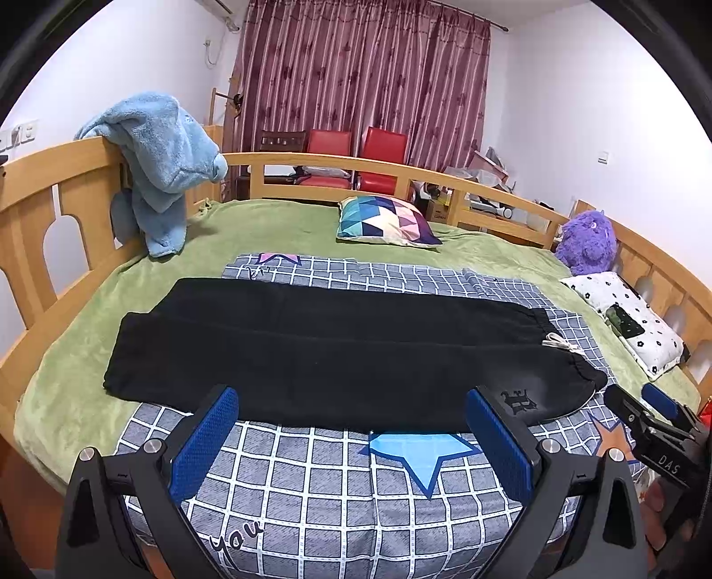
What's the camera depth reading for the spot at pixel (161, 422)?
~27.9 cm.
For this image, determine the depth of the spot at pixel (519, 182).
~182.7 cm.
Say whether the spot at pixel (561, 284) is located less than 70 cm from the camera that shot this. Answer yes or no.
No.
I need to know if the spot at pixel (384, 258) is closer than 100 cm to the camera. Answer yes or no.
Yes.
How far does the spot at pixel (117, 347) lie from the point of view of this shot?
~32.2 cm.
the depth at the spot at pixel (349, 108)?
~192.2 cm.
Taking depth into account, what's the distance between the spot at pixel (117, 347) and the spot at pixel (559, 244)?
~183.5 cm.
